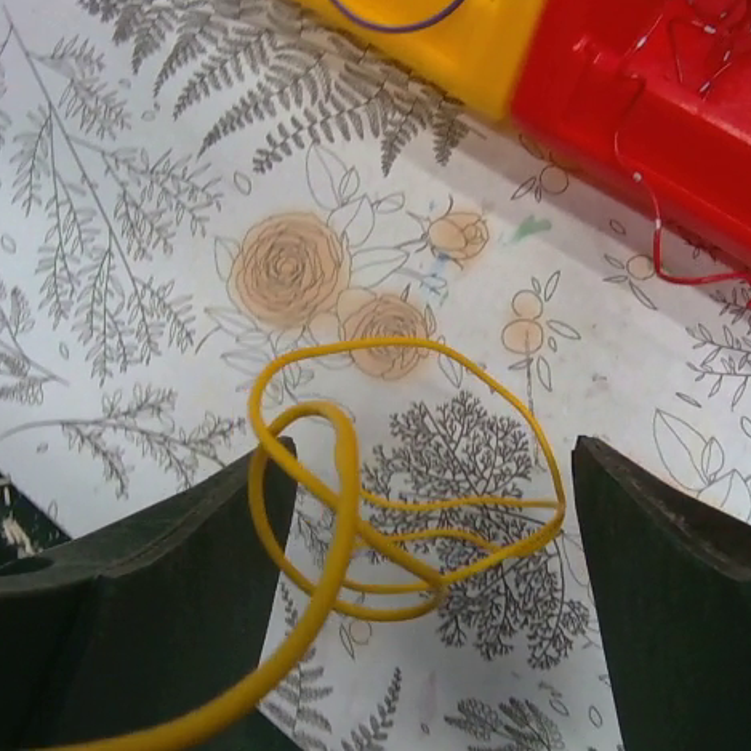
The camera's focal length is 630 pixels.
| the yellow bin at (473, 53) offset from the fingertips along pointing direction | 3.7 inches |
| sideways move to the yellow bin at (473, 53) | Right 0.4 inches |
